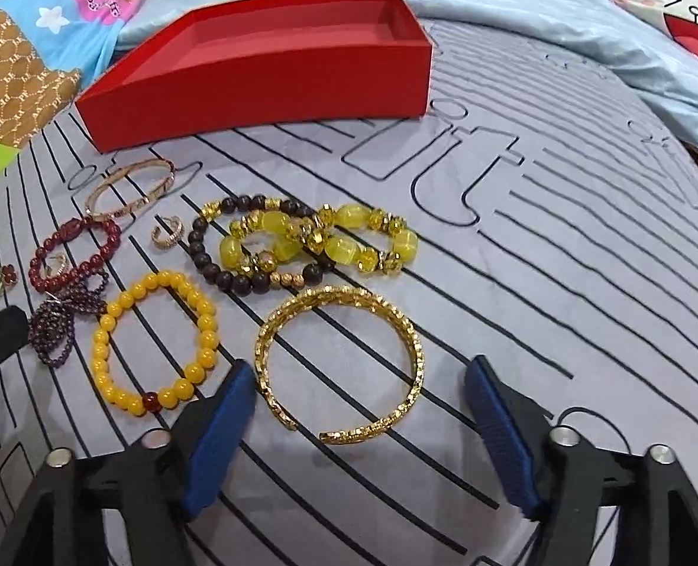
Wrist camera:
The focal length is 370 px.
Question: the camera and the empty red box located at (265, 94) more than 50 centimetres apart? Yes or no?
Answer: no

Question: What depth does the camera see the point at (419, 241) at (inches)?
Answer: ~6.2 inches

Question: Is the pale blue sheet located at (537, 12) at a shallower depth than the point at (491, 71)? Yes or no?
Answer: no

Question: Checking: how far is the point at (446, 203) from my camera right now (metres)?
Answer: ~0.169 metres

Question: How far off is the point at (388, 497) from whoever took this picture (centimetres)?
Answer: ~10.0 centimetres

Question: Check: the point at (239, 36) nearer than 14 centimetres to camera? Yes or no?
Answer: no

